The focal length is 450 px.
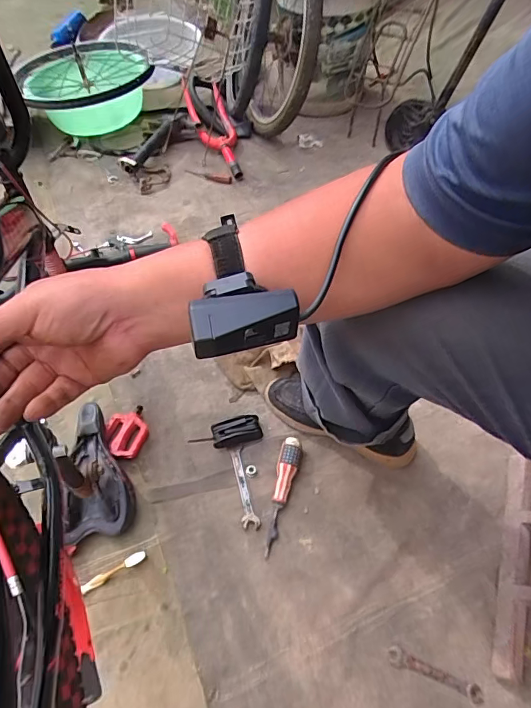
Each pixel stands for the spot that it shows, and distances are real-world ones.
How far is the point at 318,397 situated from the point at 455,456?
0.337 m

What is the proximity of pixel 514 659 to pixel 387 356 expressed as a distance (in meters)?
0.494

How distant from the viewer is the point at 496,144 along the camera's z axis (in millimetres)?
235

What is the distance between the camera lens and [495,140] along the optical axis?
23.5cm

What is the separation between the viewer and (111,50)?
1.347 metres

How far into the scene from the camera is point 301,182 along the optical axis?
4.018 ft

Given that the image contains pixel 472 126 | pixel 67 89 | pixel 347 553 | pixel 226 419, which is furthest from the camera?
pixel 67 89

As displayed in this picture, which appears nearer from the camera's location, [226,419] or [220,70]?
[226,419]

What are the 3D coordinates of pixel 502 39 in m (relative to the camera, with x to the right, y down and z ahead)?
(0.689, -0.917, 1.325)

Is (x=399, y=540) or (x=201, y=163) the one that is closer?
(x=399, y=540)

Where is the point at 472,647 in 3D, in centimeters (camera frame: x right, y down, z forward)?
(28.3, 40.2, 62.7)

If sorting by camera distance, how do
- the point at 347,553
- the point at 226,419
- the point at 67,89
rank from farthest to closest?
the point at 67,89 → the point at 226,419 → the point at 347,553

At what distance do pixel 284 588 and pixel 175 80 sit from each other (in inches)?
58.36

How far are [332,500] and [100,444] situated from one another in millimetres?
397

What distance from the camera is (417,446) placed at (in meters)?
0.788

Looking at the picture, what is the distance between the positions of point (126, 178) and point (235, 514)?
0.974 m

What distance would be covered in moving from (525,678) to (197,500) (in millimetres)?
511

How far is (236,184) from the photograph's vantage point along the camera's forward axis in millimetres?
1220

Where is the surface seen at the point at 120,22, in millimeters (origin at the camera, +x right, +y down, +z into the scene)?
(-449, -1029, 1382)

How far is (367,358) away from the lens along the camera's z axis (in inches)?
16.29

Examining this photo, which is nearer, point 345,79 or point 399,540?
point 399,540

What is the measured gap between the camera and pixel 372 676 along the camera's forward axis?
0.612 m

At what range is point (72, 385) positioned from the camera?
338 millimetres
